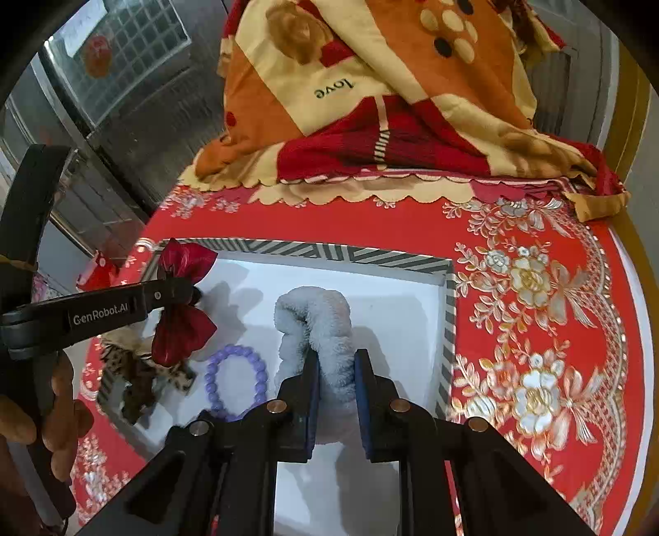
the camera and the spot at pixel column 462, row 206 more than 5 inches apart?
Yes.
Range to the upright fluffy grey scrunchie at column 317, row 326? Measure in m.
0.13 meters.
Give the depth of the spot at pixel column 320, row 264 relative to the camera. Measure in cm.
22 centimeters.
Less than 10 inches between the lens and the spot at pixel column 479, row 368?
Yes.
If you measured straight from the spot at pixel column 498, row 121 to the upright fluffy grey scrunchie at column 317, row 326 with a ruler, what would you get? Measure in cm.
32 centimeters.
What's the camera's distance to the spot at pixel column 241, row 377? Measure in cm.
20 centimeters.
